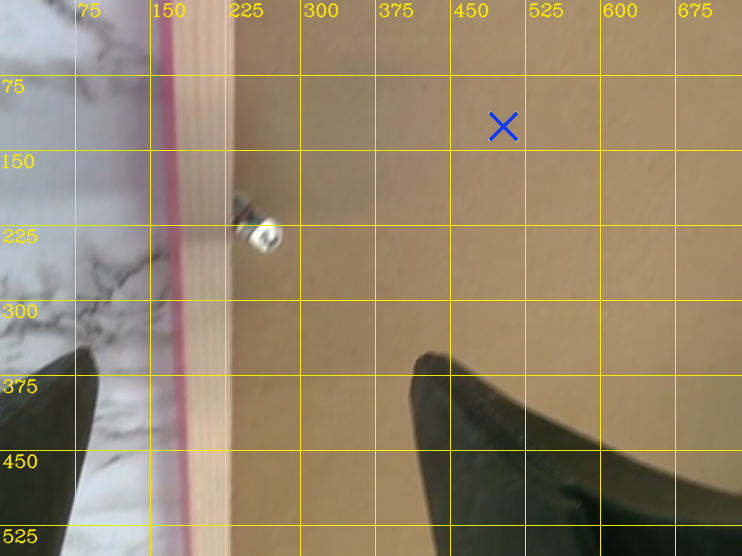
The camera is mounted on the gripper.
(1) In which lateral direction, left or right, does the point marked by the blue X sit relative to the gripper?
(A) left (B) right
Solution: B
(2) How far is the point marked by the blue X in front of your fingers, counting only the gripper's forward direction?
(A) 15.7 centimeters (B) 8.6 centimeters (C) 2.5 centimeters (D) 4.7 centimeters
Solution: B
